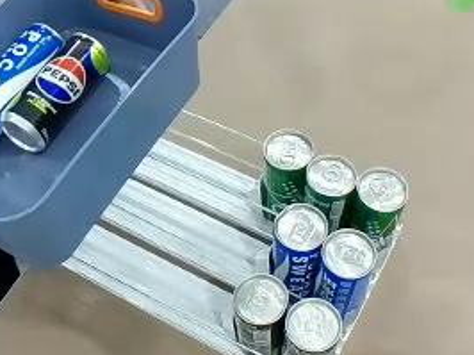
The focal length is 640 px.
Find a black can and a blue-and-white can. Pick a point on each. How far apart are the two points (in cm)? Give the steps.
Black can: at (45, 106), depth ~ 55.6 cm
Blue-and-white can: at (346, 254), depth ~ 57.6 cm
Difference in the image plane ~ 30.4 cm
Depth difference = 57.6 - 55.6 = 2.0 cm
Straight-line distance = sqrt(difference in the image plane**2 + depth difference**2) = sqrt(30.4**2 + 2.0**2) = 30.5 cm
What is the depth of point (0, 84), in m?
0.571
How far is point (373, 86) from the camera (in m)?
0.837
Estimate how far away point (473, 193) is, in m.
0.743
